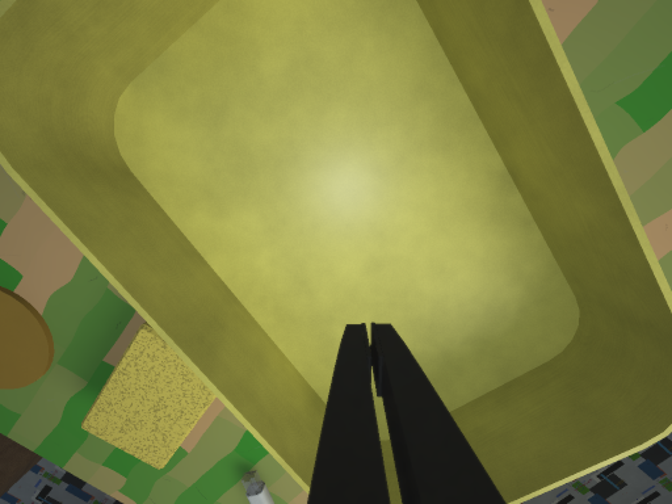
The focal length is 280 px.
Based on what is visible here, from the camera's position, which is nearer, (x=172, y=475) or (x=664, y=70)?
(x=664, y=70)

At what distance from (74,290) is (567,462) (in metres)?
0.33

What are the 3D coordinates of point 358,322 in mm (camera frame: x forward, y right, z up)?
(200, 16, -49)

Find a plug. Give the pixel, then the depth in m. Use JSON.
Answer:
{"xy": [256, 488], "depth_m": 0.234}

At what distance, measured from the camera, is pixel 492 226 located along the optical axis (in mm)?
181

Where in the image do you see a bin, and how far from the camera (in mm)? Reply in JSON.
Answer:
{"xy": [353, 211], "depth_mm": 181}

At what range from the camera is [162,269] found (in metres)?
0.15

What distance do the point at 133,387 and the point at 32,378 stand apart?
0.332ft

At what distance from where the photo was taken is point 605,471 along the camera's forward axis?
46.35 inches

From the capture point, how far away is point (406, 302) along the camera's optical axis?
0.20m

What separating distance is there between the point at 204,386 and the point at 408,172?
191 millimetres

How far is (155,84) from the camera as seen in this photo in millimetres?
165

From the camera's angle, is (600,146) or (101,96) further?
(101,96)

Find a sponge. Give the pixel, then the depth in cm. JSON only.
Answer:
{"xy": [148, 400], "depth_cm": 19.2}

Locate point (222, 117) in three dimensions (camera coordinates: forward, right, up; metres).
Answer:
(0.169, -0.067, 0.080)

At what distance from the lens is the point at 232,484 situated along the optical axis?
24.5 centimetres

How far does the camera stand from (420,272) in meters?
0.19

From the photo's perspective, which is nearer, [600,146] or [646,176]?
[600,146]

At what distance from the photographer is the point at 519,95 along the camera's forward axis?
0.13 m

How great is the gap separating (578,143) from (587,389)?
6.00 inches
